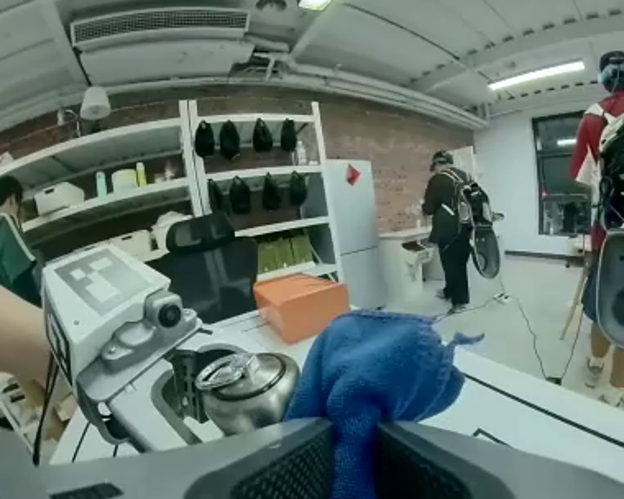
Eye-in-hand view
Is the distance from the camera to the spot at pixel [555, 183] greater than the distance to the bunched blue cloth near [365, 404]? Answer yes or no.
yes
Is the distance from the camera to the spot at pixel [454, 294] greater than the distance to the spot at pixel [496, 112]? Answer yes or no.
no
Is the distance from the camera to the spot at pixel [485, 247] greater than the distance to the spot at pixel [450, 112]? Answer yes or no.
no
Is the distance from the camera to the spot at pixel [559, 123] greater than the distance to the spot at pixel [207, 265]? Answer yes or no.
yes
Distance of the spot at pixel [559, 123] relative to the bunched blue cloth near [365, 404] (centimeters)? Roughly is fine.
573 cm
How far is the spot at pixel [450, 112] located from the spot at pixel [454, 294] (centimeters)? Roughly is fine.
326 cm
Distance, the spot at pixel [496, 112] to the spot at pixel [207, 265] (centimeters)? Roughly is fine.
553 cm
